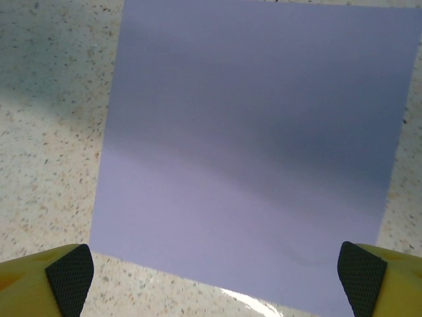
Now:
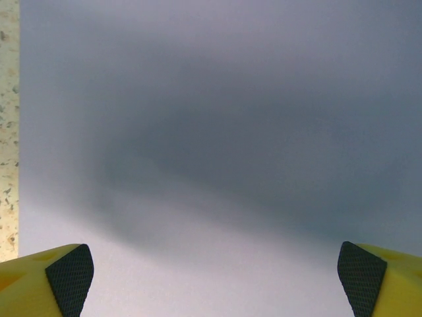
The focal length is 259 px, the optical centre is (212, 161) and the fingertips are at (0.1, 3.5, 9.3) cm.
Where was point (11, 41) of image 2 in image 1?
[114, 36]
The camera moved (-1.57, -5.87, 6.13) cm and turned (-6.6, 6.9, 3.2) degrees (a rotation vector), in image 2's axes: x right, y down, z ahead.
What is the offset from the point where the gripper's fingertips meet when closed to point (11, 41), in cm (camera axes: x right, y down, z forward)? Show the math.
Same point in image 1: (114, 36)
Lens distortion: small
Corrected for the turn = (114, 36) rotated by (6.6, -6.9, -3.2) degrees = (59, -5)
Parallax in x = 59 − 11 = 48 px
Pixels from centre = 59 − 212 = -153 px
Depth = (focal length × move right − pixels from centre × move ahead) / parallax = (259 × (-1.57) − (-153) × 6.13) / 48 = (-406.63 − (-937.89)) / 48 = 531.26 / 48 = 11.1 cm
Right of the camera = (x − centre x) × depth / focal length = (11 − 212) × 11.1 / 259 = -8.6 cm
Down from the camera = (y − centre y) × depth / focal length = (41 − 161) × 11.1 / 259 = -5.1 cm
Offset = (right, down, depth) − fingertips = (-8.6, -5.1, 11.1) − (0.1, 3.5, 9.3) = (-8.7, -8.6, 1.8) cm
Is that point where the fingertips would close? no
